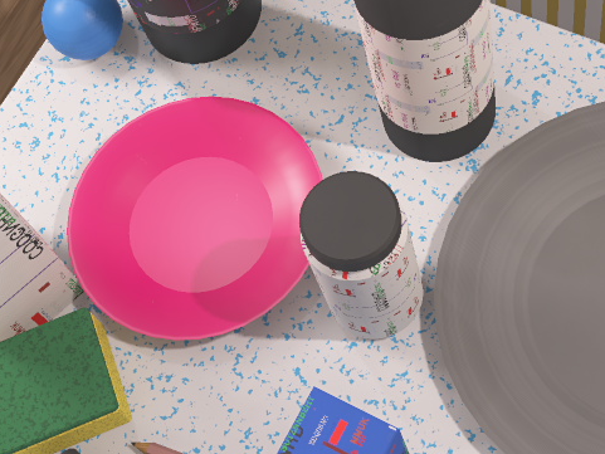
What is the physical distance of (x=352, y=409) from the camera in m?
0.54

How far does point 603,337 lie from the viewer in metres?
0.73

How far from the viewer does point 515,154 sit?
0.77m

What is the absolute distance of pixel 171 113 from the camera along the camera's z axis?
2.717 feet

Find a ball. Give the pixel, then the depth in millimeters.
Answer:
(82, 19), 833 millimeters

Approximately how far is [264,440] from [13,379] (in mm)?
161

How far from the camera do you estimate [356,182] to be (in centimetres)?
66.1

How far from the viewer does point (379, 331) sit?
739 mm

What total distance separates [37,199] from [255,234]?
0.16 meters

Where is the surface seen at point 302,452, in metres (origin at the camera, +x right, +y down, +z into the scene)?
(0.000, 0.099, 0.535)

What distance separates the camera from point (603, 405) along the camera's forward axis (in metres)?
0.71

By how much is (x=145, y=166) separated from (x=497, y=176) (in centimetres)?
23.8

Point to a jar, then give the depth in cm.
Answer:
(361, 253), 64.4 cm

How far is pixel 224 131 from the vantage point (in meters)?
0.82

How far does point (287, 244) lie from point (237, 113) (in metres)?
0.10

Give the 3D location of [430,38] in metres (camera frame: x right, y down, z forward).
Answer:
(0.070, -0.103, 0.662)
